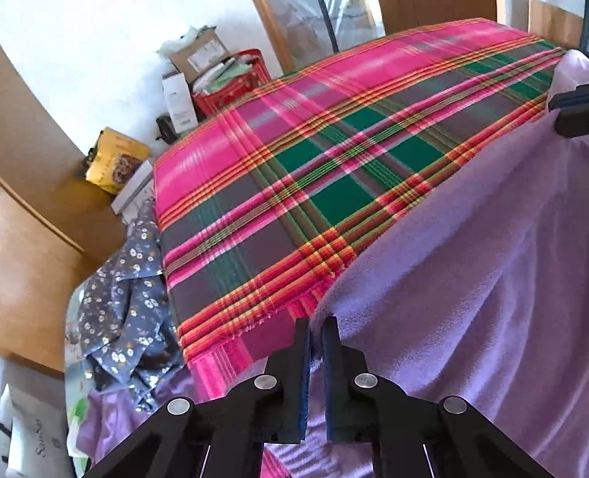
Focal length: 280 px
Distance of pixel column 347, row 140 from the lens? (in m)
about 0.250 m
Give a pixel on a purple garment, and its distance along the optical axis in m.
column 479, row 267, 0.131 m
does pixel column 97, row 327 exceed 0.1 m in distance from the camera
yes
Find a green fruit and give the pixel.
not in this picture
